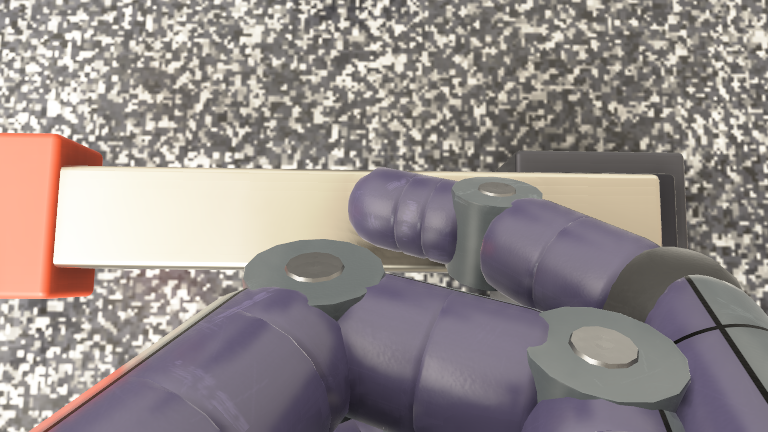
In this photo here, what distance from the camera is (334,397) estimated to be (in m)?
0.070

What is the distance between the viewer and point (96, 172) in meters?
0.152

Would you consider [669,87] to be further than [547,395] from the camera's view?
Yes

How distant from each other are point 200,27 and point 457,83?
0.119m

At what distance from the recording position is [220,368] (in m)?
0.060

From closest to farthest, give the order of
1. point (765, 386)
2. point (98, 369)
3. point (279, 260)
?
point (765, 386)
point (279, 260)
point (98, 369)

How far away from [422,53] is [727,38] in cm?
13.9

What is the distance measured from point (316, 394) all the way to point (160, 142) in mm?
208

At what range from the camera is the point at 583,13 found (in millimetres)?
255

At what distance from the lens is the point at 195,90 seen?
24.9cm

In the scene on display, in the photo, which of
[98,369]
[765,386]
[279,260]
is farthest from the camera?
[98,369]

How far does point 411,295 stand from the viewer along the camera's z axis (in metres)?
0.076

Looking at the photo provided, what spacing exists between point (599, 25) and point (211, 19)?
17.6 centimetres

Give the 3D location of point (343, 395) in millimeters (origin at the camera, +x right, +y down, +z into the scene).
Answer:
(-5, 23, 72)

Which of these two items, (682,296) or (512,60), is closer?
(682,296)

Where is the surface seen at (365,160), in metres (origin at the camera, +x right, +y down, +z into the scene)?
(-0.008, -0.024, 0.246)

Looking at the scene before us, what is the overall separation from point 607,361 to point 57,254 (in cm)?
14.2

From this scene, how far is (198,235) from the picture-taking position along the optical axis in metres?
0.150

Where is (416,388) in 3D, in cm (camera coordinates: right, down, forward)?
(0.4, 2.2, 7.0)

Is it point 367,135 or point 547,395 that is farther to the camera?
point 367,135

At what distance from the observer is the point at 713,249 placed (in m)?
0.243

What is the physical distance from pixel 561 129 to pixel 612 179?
0.101 metres

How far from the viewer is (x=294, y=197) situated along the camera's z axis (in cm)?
15.2
